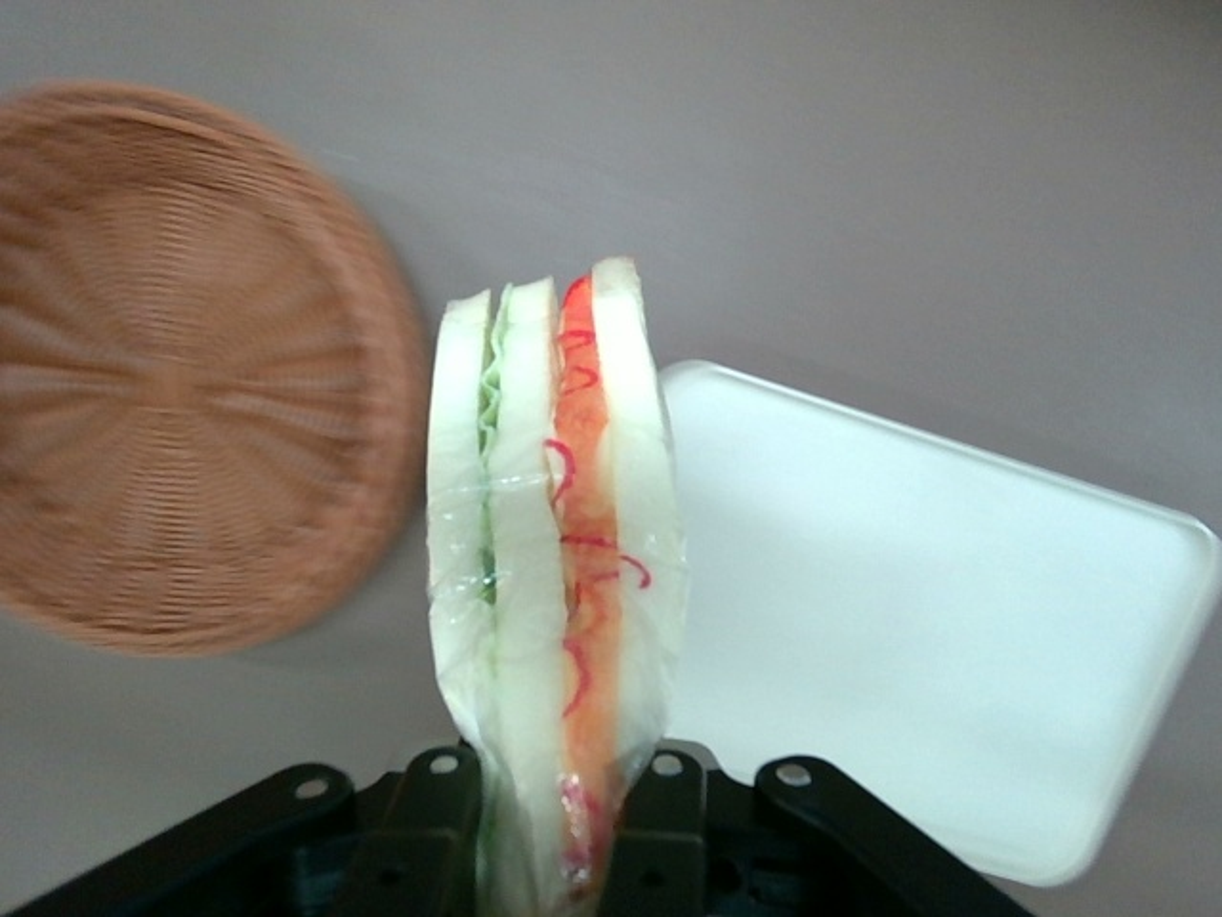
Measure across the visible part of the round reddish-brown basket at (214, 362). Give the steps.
Real size ≈ 27.8 cm
Edges: (213, 107), (213, 652)
Apparent size = 652 - 107 = 545 px
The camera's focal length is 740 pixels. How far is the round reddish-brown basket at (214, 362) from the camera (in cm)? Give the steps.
Depth = focal length × real size / apparent size = 740 × 27.8 / 545 = 37.7 cm
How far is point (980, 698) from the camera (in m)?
0.476
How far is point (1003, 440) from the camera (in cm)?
44.9
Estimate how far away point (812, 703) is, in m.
0.473
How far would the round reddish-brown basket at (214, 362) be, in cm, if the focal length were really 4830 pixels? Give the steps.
Depth = focal length × real size / apparent size = 4830 × 27.8 / 545 = 246.4 cm
